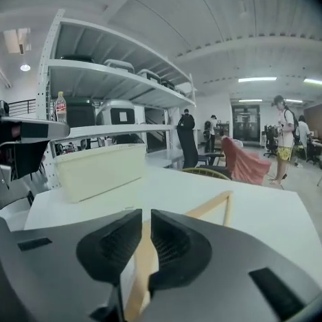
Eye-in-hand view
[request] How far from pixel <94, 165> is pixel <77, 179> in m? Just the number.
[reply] 0.065
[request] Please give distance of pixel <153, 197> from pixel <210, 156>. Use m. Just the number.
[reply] 1.288
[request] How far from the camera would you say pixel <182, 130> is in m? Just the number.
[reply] 1.101
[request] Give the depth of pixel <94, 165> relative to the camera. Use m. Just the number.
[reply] 0.275
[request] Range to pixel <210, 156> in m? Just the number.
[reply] 1.372
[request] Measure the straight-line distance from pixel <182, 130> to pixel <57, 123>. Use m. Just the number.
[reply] 1.110
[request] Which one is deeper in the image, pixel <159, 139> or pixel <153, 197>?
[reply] pixel <159, 139>
